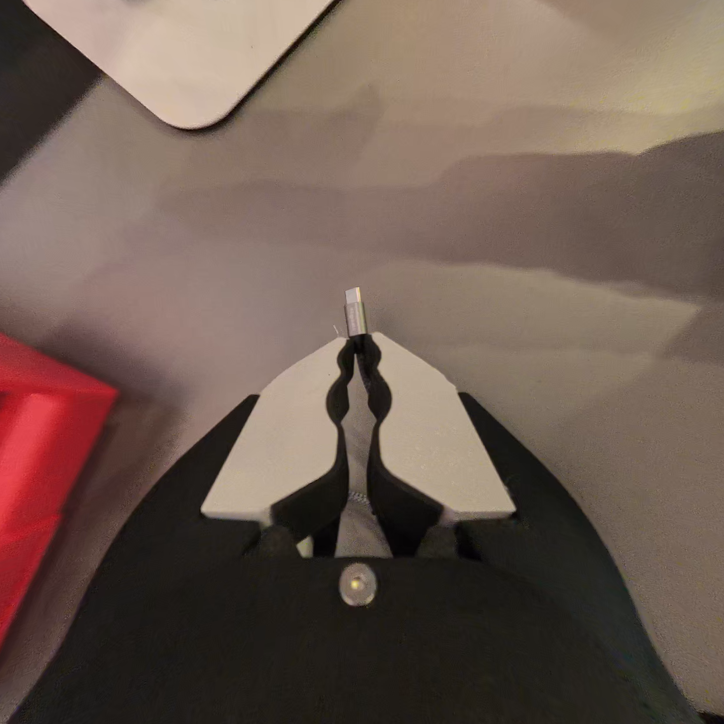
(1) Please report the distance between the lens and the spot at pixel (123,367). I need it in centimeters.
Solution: 17.7 cm.
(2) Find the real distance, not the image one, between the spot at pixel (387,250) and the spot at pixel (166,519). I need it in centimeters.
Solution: 16.0 cm.
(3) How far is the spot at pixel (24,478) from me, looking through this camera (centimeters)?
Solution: 12.2 cm.
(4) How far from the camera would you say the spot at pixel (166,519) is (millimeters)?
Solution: 61 mm.
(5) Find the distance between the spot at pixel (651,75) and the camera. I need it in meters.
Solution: 0.183 m.
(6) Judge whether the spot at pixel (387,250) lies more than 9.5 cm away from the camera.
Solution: Yes.
